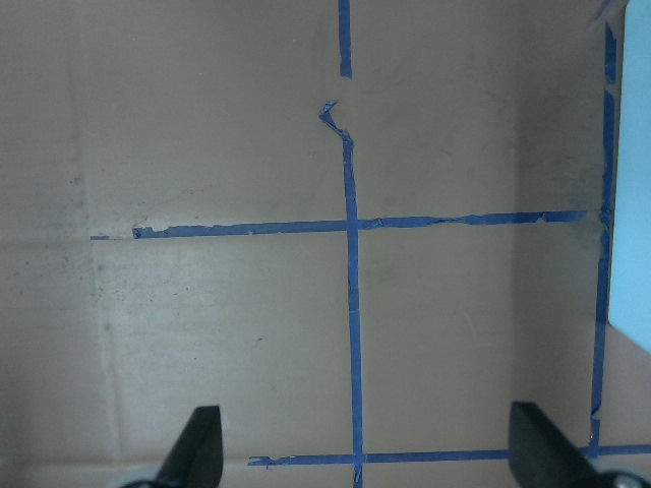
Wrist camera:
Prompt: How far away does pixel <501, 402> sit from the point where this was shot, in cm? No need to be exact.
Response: 47cm

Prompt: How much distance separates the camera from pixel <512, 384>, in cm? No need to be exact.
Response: 47cm

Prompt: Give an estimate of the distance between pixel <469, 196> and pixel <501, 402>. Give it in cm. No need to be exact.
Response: 21cm

